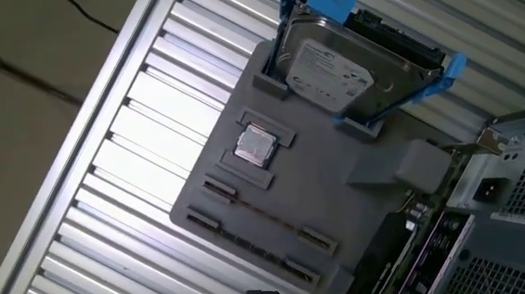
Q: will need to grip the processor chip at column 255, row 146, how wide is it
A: approximately 36mm
